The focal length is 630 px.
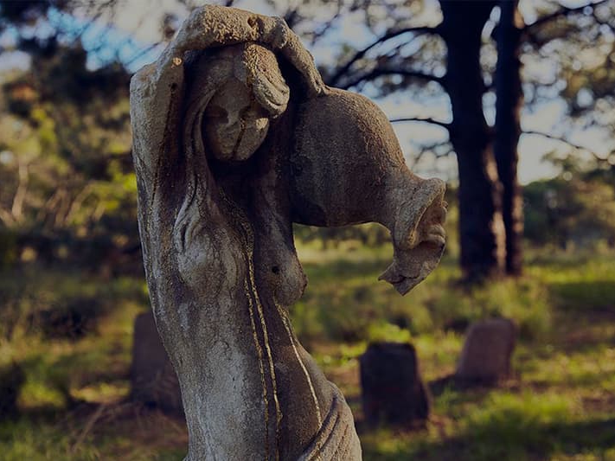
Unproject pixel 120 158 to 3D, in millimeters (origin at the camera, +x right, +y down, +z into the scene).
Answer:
(-1804, -693, 6152)

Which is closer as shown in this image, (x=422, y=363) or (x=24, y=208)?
(x=422, y=363)

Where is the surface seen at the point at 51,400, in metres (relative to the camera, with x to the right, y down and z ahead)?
(-2.22, 1.47, 5.54)

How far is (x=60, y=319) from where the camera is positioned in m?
6.97

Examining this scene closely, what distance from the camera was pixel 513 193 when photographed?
9.78m

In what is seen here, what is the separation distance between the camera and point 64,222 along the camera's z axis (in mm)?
12798

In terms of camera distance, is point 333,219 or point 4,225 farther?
point 4,225

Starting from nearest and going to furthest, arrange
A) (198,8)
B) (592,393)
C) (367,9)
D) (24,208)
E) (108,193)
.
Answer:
(198,8) → (592,393) → (367,9) → (108,193) → (24,208)

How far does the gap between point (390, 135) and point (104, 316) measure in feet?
24.0

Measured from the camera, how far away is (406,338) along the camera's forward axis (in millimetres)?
6852

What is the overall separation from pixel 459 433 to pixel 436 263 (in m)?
3.52

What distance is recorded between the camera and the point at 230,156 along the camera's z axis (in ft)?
4.98

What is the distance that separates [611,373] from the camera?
622cm

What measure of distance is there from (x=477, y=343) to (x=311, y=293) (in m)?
3.39

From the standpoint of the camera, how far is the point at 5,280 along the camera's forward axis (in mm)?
8036

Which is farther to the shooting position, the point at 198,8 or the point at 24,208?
the point at 24,208

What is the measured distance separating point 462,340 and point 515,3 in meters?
4.23

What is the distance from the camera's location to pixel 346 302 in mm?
8681

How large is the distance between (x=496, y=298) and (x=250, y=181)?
7.25 m

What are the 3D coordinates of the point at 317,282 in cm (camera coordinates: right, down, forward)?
(18, 88, 1077)

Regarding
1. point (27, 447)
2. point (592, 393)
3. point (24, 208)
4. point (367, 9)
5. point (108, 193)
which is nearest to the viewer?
point (27, 447)

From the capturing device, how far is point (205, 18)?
52.4 inches

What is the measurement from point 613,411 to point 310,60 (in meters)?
4.72
